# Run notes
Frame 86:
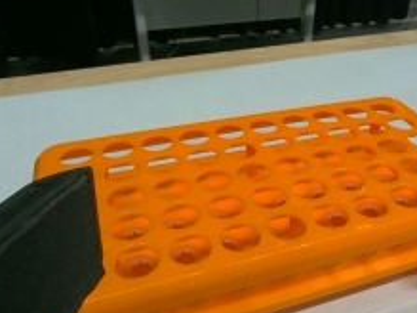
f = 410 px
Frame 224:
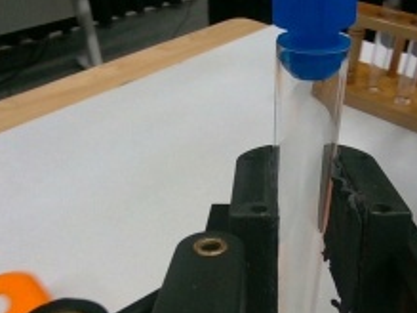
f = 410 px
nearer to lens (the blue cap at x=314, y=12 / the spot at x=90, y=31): blue cap at x=314, y=12
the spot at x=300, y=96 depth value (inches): 2.6
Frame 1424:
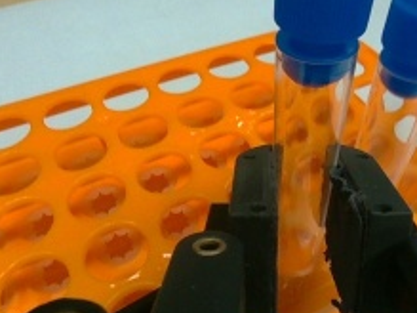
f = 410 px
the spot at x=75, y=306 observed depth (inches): 2.5
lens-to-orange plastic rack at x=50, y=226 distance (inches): 5.4
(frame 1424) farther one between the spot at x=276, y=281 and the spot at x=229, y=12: spot at x=229, y=12
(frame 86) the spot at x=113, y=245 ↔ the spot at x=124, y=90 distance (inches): 10.2
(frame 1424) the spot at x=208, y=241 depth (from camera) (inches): 2.9
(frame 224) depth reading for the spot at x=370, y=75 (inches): 14.9
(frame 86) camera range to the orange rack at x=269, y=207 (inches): 8.3
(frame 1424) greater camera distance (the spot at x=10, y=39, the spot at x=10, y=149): spot at x=10, y=39
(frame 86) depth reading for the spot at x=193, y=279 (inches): 6.7
